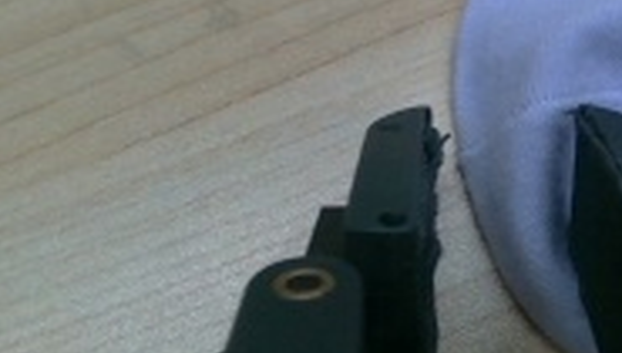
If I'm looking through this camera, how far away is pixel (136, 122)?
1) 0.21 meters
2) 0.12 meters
2
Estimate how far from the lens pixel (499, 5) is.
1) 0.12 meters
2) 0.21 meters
1
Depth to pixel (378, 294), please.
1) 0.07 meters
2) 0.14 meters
1
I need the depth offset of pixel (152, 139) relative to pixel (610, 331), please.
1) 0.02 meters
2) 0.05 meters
2
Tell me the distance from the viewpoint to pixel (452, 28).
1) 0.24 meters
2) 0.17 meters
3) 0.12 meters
3
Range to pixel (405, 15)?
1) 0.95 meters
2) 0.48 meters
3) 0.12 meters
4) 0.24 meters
3
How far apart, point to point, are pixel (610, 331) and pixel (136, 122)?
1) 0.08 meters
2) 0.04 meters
1
